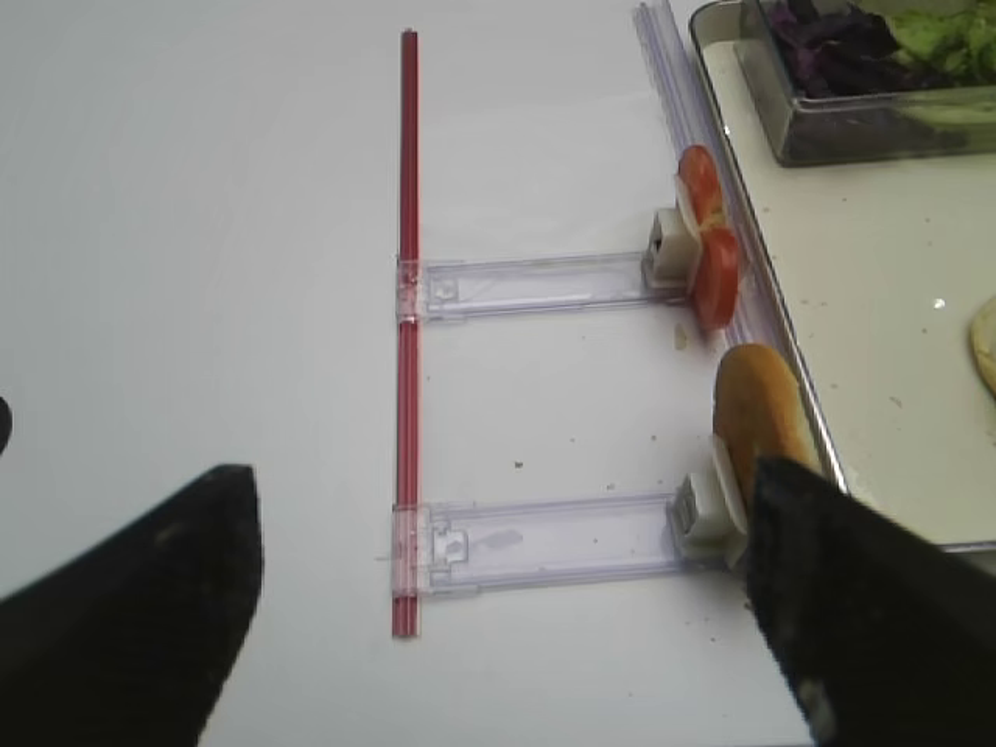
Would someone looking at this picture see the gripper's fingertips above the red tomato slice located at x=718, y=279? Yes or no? No
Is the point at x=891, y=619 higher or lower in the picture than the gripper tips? Lower
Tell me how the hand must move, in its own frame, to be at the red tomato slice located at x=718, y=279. Right: 99 mm, down: 30 mm and forward: 223 mm
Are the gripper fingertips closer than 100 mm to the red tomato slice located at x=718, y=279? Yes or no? No
